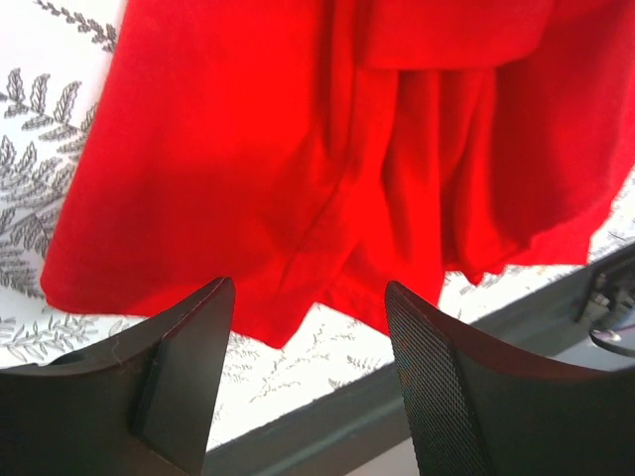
the spot at pixel (x=296, y=153) depth: 154 mm.
farther from lens, the spot at pixel (x=609, y=228) or the spot at pixel (x=431, y=116): The spot at pixel (x=609, y=228).
the spot at pixel (x=281, y=395) z-depth: 238 mm.
3D distance between the spot at pixel (x=385, y=127) and the spot at pixel (x=380, y=431): 271 mm.
lens-to-spot at pixel (x=385, y=127) distance: 143 mm.
